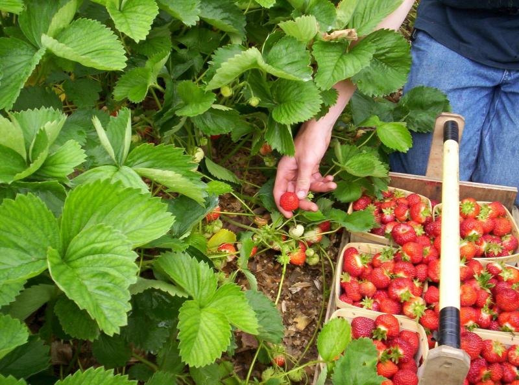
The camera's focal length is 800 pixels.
The green leaf at (x=114, y=212) from the wooden basket at (x=403, y=326), distance in millimetres?
533
what is distance of the green leaf at (x=114, y=212) to the camera
(Unit: millimetres)
705
Does the wooden basket at (x=403, y=326) lie farther from the camera than the spot at (x=185, y=13)? Answer yes or no.
Yes
Tell me how far into the scene the spot at (x=429, y=277) sits, measured from the camera. (Unit: millimetres)
1147
distance the spot at (x=429, y=277) and the spot at (x=185, y=13)
(Unit: millimetres)
524
